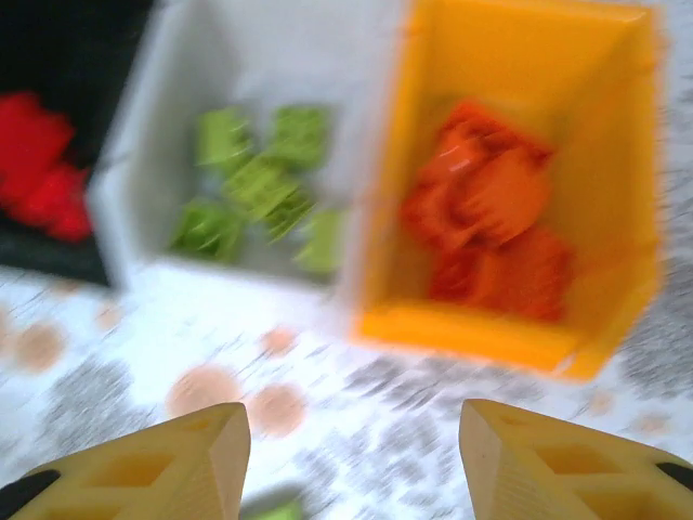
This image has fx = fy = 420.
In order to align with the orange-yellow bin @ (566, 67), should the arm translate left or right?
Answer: right
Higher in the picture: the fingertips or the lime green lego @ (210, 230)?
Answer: the lime green lego @ (210, 230)
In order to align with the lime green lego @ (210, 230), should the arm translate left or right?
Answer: left
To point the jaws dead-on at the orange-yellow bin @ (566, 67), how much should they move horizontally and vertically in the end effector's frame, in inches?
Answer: right: 4.6 in, then up: 2.8 in
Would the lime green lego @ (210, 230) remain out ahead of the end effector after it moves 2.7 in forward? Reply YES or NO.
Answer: YES
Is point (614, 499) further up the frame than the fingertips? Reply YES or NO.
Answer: NO
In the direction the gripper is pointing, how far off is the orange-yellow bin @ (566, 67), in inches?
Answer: 7.0 in
